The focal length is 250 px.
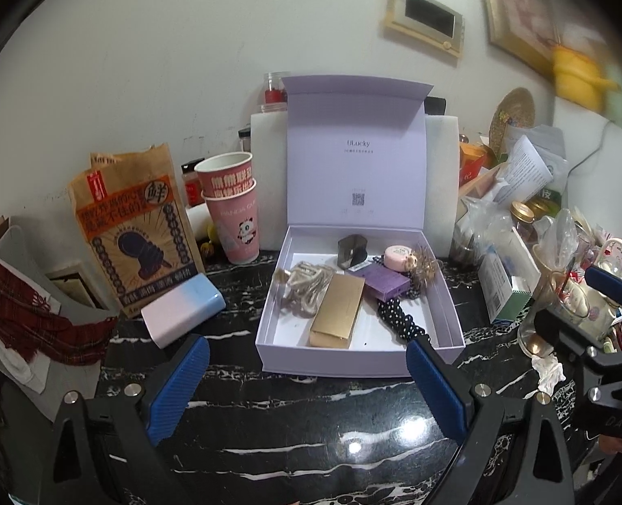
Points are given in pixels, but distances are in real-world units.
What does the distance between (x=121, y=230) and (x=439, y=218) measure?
1.576 feet

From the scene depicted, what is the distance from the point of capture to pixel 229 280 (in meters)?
0.388

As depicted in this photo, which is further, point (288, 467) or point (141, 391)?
point (288, 467)

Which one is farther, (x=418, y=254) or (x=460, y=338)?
(x=418, y=254)

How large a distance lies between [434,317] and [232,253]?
32.9 cm

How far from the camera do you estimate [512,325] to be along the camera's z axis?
0.284m

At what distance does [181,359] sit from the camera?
0.272 feet

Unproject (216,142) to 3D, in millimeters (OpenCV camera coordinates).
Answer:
(-221, -265, 521)

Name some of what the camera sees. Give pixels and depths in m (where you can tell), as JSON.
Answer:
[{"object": "pink-and-blue power bank", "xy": [183, 304], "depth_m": 0.306}, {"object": "printed paper bag", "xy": [131, 231], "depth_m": 0.271}, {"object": "purple box", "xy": [382, 278], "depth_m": 0.333}, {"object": "pink round tin", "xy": [396, 256], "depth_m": 0.348}, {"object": "open lilac box", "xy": [359, 361], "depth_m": 0.232}, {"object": "black beaded band", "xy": [400, 318]}]

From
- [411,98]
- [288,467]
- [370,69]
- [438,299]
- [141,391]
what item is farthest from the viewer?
[370,69]

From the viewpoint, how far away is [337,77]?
11.55 inches

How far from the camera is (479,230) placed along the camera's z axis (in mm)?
329

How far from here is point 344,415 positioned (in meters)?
0.219

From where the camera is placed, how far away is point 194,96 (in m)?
0.445

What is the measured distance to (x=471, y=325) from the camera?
0.970 feet

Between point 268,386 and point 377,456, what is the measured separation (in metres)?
0.144

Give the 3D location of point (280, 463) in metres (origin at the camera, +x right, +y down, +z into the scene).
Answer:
(-0.028, 0.204, 0.176)

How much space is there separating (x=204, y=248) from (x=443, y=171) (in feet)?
1.436
